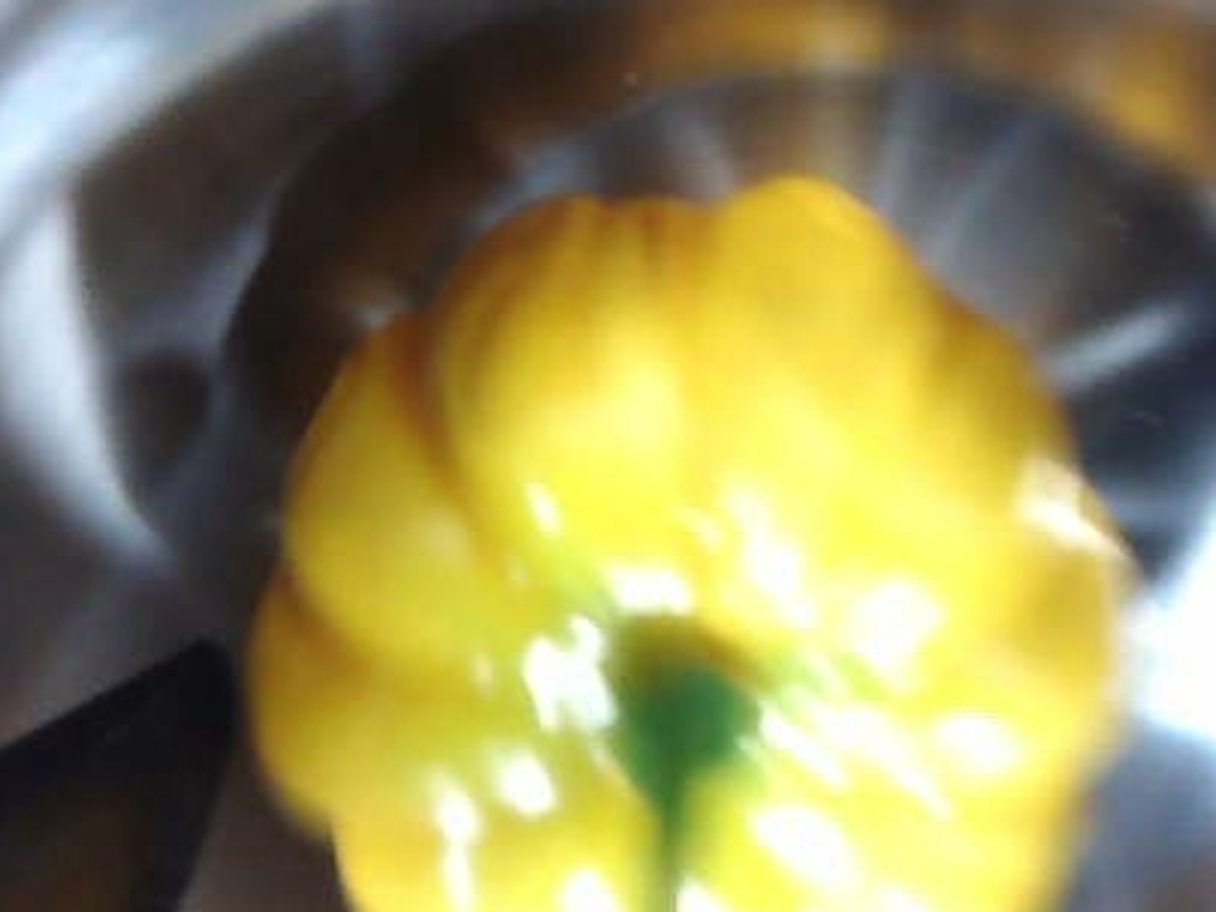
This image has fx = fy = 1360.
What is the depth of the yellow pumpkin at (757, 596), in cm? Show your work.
True size: about 7.7 cm
Edge pixels: (339, 867), (1054, 405)
Apparent size = sqrt((1054 - 339)^2 + (867 - 405)^2) = 851 px
Depth = focal length * true size / apparent size = 1360 * 7.7 / 851 = 12.3 cm
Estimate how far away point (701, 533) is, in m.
0.11
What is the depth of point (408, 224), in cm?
17.5
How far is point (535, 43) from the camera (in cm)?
16.6
